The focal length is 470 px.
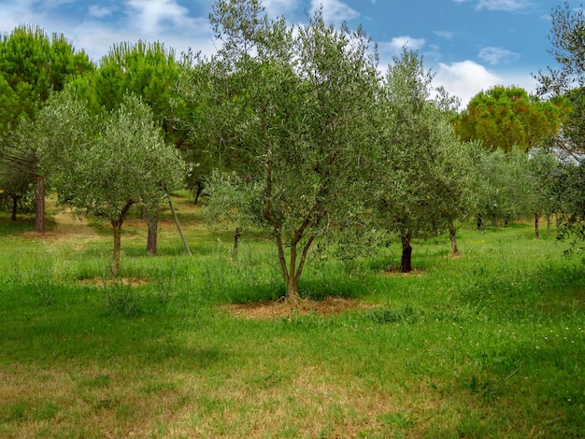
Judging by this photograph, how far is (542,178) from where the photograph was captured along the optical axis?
47.1 feet

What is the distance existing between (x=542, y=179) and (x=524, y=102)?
65506 mm

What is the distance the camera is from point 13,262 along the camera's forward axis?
2292 cm

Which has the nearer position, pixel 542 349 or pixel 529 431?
pixel 529 431

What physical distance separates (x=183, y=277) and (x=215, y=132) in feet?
25.6

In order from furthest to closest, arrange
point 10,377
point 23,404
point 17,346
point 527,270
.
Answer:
1. point 527,270
2. point 17,346
3. point 10,377
4. point 23,404

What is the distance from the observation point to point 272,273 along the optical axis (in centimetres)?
1789

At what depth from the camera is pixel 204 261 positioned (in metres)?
22.4

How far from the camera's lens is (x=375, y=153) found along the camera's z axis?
1370 centimetres

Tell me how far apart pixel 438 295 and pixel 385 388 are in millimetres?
8137

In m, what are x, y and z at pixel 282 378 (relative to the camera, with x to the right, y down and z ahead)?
(-0.17, 2.79, 8.20)

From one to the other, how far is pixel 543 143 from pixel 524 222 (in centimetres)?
5040

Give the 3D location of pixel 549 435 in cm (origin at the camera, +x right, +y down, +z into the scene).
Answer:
(330, 278, 602)

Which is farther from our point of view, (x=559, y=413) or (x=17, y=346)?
(x=17, y=346)

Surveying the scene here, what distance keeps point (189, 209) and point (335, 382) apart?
53.8 metres

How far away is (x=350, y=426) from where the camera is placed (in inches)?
254

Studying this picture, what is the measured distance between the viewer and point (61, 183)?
21.4 m

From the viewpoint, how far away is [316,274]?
62.4ft

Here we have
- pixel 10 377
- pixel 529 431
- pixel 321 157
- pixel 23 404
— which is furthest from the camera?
pixel 321 157

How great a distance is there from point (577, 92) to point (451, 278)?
7.53 m

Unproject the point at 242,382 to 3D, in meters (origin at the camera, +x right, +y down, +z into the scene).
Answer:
(-0.86, 2.81, 8.08)

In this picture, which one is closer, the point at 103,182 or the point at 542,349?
the point at 542,349

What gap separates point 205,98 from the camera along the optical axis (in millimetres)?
13688
